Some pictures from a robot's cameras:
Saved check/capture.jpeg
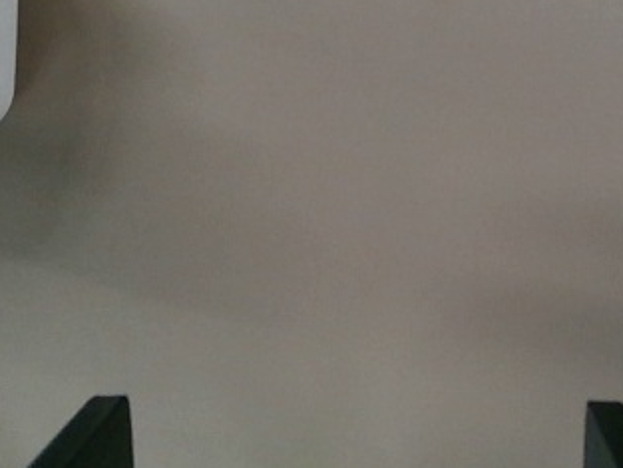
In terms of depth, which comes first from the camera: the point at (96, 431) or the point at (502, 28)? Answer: The point at (96, 431)
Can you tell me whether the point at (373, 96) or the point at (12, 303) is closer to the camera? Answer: The point at (373, 96)
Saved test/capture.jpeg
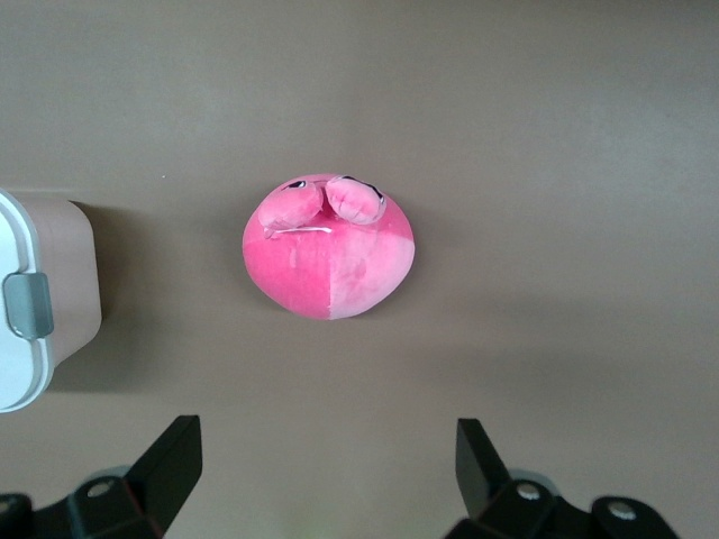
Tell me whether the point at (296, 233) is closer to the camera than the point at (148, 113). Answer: Yes
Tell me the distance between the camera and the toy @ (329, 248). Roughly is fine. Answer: 41 centimeters
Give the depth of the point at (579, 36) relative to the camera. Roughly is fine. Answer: 50 centimeters
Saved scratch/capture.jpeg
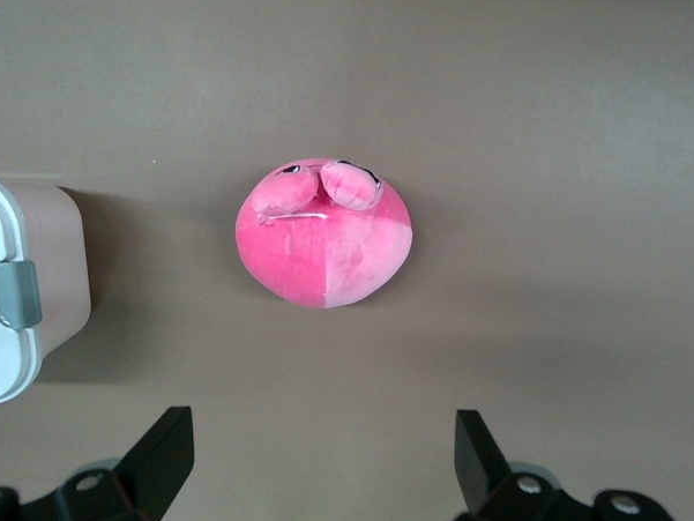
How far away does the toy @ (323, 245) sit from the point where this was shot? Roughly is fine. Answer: 41 centimeters
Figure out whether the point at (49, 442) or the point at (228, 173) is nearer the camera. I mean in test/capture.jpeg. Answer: The point at (228, 173)
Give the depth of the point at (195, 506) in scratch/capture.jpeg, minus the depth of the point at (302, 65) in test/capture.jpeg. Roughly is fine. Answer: 14 centimeters
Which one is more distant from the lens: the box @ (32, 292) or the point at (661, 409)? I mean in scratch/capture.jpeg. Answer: The point at (661, 409)
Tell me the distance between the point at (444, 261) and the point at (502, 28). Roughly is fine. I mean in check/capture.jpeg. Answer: 20 centimeters
